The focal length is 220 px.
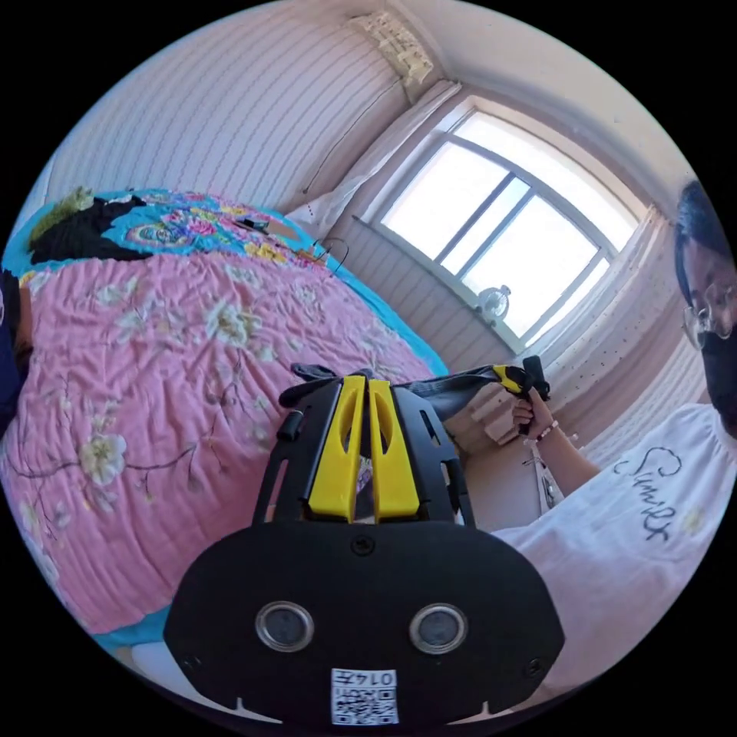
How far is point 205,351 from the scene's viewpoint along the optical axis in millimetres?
497

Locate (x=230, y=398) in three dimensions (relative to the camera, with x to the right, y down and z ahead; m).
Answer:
(-0.343, 0.055, 0.459)

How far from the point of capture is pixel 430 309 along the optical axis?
2180 mm

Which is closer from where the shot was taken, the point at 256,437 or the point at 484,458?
the point at 256,437

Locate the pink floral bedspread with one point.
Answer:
[153, 368]

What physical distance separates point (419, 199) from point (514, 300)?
5.542 ft

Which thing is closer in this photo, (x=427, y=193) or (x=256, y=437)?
(x=256, y=437)

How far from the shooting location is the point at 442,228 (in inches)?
83.41

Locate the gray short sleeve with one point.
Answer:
(453, 395)

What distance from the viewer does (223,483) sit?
0.33 meters

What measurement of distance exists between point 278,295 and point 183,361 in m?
0.53

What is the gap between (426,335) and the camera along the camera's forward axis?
2.27 metres

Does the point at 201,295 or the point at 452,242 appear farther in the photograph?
the point at 452,242

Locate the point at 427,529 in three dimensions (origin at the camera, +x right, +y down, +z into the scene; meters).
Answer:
(0.016, 0.042, 0.050)

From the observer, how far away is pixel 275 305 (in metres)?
0.81

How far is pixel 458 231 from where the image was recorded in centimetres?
203.4

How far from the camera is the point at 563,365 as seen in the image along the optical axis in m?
1.48

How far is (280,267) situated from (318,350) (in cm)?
67.3

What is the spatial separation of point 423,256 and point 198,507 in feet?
8.76
